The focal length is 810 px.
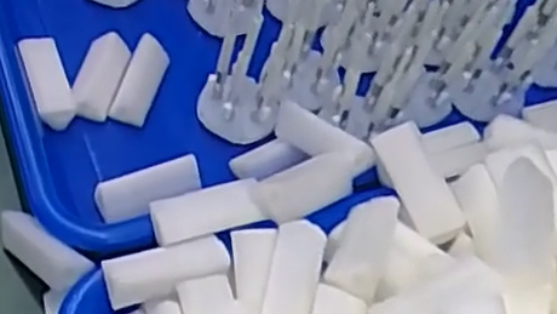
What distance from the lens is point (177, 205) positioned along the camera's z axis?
324mm

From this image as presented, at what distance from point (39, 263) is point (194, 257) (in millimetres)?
63

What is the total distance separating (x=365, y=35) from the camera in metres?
0.42

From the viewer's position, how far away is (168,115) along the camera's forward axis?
1.283ft

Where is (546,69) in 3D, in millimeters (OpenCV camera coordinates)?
(135, -46, 443)

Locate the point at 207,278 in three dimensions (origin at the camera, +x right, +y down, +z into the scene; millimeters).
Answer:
(-27, 44, 303)

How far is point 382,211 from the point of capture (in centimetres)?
33.5

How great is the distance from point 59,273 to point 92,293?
15mm

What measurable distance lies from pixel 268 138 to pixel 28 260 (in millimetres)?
127

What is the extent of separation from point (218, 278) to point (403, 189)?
0.319 ft

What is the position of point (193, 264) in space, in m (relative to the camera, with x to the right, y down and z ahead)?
(-0.033, 0.040, 0.306)

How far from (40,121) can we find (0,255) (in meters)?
0.06

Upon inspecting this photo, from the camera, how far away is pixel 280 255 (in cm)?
31.0

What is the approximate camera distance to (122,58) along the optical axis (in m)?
0.39

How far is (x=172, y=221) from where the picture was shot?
1.053 feet

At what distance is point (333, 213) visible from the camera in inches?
13.20

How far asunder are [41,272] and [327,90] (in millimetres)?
163

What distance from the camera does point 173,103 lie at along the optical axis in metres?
0.40
